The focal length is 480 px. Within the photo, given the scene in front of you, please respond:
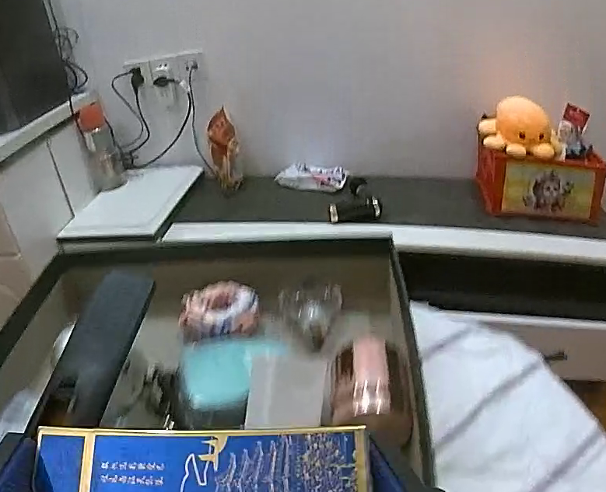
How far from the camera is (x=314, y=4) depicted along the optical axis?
1156 millimetres

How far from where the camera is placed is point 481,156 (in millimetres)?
1213

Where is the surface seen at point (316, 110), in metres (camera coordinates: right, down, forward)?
(0.048, -0.377, 1.310)

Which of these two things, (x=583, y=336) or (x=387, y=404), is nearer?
(x=387, y=404)

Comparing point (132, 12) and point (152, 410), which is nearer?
point (152, 410)

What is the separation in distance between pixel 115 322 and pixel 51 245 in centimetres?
103.3

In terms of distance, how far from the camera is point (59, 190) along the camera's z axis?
3.865 ft

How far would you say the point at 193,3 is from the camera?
3.876ft

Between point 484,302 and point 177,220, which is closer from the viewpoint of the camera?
point 484,302

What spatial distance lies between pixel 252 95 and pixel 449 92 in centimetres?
54.4

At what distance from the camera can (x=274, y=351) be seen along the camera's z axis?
0.966 ft

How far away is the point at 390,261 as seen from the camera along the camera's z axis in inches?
14.13

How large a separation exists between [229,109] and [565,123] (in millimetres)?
959

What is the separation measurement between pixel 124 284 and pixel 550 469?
0.29 meters

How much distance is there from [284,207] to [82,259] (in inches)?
34.22

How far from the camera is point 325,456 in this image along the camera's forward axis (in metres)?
0.10

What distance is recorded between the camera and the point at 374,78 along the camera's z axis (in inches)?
48.96

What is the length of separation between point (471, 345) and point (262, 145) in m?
1.14

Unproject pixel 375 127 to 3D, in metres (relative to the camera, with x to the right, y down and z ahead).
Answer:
(0.211, -0.331, 1.313)

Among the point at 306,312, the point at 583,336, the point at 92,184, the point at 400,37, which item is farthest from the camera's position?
the point at 92,184

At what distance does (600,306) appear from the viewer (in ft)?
3.31

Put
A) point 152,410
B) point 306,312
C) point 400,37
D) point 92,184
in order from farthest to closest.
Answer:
point 92,184 → point 400,37 → point 306,312 → point 152,410

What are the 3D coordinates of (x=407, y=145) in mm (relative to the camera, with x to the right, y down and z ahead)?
(301, -285, 1324)
